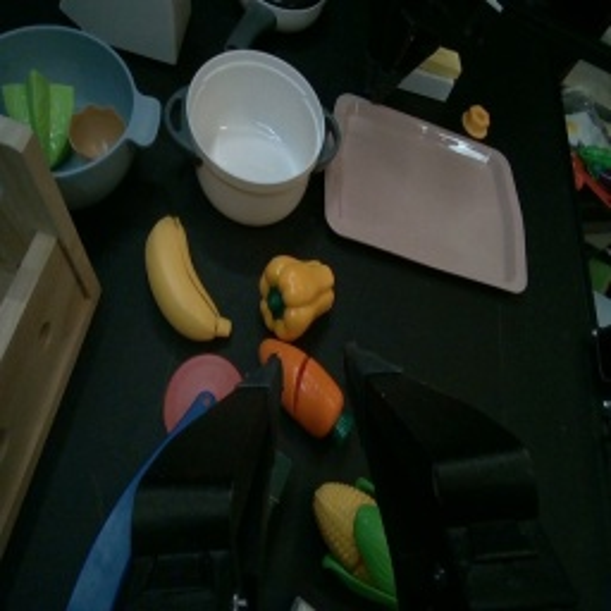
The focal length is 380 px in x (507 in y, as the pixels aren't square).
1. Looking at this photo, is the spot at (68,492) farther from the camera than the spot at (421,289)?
no
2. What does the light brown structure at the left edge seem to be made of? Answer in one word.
Wood
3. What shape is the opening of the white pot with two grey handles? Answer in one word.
Round
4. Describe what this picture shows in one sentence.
A dark gripper reaches over a black surface holding toy food such as a banana, a yellow pepper, a carrot and corn, along with a white pot, a blue-grey bowl and a pink tray.
